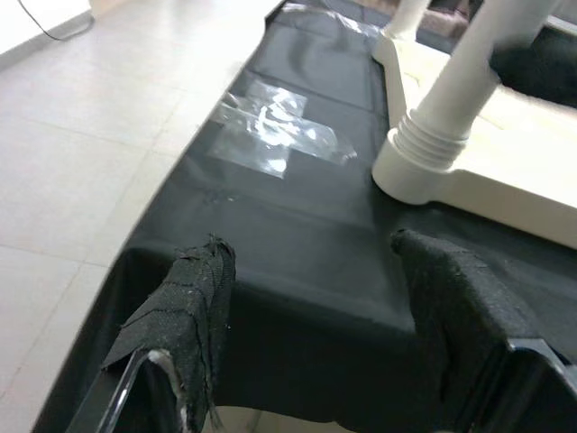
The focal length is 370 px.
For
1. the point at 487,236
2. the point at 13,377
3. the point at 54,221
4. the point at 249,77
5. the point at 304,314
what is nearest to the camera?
the point at 304,314

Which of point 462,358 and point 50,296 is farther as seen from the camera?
point 50,296

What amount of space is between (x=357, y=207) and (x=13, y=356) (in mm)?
803

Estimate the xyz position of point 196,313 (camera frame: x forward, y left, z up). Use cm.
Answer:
(6.8, 1.8, -1.8)

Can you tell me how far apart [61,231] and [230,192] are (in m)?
0.841

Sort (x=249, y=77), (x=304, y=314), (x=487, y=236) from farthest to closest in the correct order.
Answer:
(x=249, y=77), (x=487, y=236), (x=304, y=314)

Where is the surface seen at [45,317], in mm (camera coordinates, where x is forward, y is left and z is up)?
(782, 532, -218)

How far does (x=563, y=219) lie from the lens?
11.49 inches

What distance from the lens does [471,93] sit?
0.236m

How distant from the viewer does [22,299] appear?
0.792 meters

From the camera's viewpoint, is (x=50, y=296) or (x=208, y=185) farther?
(x=50, y=296)

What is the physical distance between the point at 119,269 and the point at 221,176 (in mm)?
95

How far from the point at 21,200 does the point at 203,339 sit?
1087 mm

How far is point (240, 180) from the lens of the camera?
0.265m

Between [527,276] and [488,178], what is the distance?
3.14 inches

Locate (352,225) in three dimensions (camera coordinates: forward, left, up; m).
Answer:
(0.263, -0.044, -0.007)

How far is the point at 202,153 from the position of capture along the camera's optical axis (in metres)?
0.275

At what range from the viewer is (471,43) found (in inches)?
9.04

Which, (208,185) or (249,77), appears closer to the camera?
(208,185)

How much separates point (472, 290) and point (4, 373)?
912mm

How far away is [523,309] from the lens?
66mm

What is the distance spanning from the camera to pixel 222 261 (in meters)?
0.089

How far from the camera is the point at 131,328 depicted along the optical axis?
6.4cm
